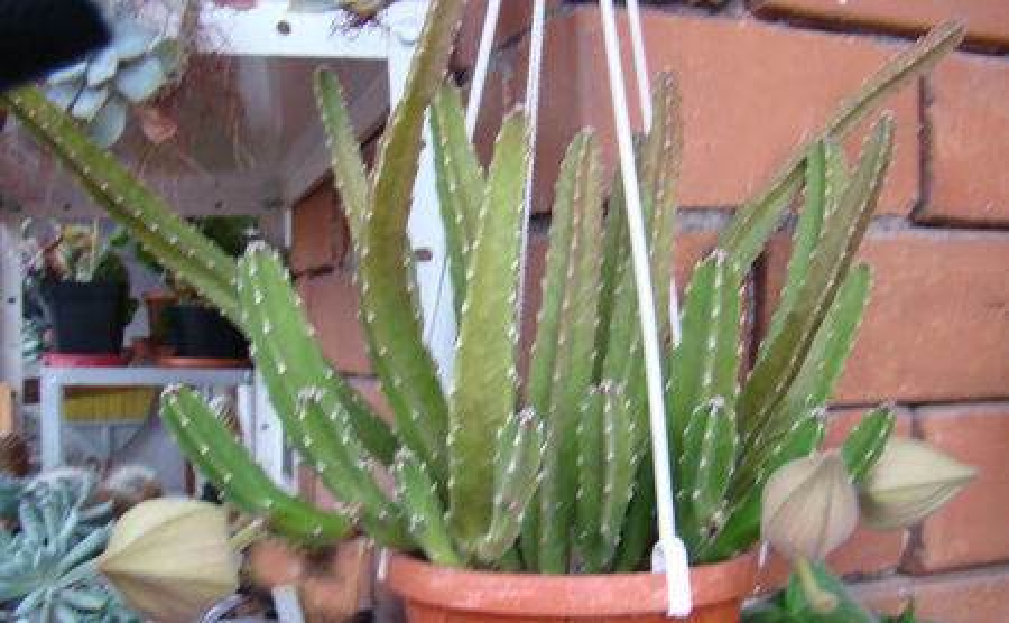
longest dimension the cactus-like stem at 489,339
Answer: Around 14.3 cm long.
How wide does the small potted plant at 79,287 measure?
Answer: Looks like 8.8 cm.
Is the black plastic pot at 86,317 nearer the camera than the red brick at 862,538, or is it the reverse?
Answer: Should be the red brick.
Any idea how wide the black plastic pot at 86,317 is?
Answer: 7.6 cm or so.
Compute the depth of the cactus-like stem at 489,339 in camera coordinates.
Answer: Close to 46.2 cm.
